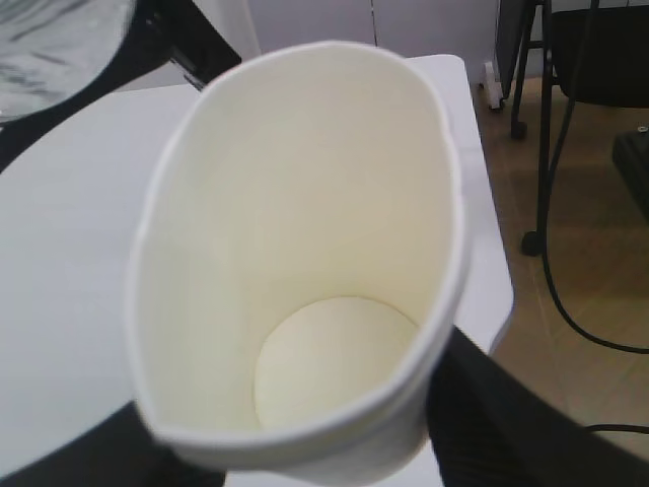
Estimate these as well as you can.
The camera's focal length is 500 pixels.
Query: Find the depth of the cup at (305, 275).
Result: 14.7 centimeters
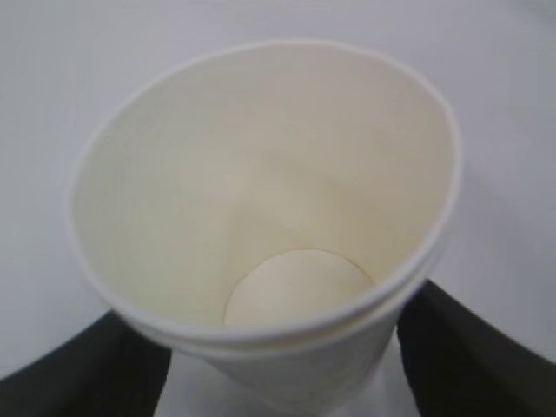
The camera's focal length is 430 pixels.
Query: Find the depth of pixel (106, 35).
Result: 29.0 centimeters
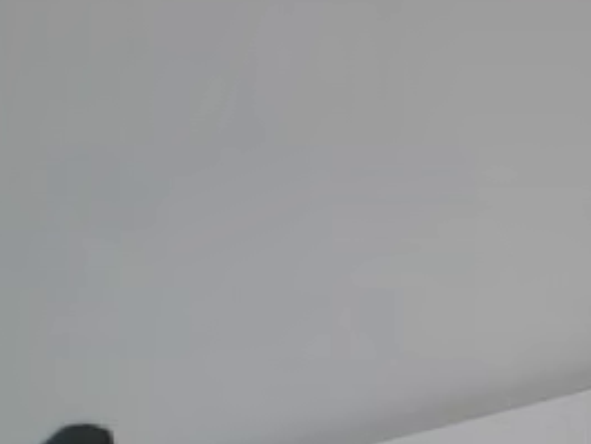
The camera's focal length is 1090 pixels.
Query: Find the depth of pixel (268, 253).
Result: 56.4 centimeters
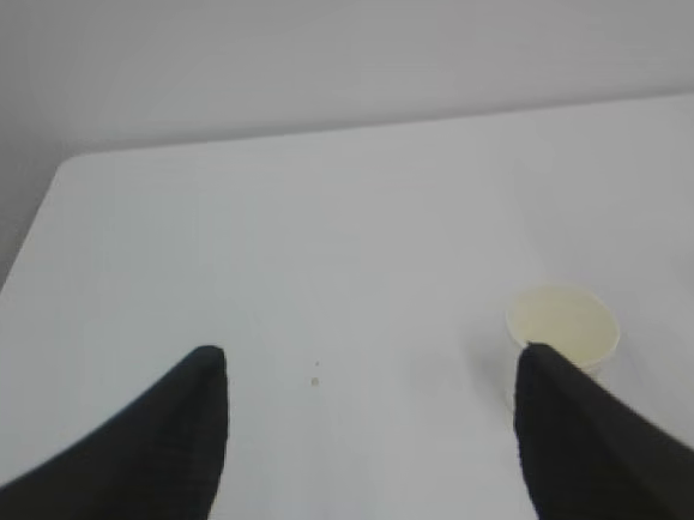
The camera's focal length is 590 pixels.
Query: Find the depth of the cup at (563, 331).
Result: 43.2 centimeters
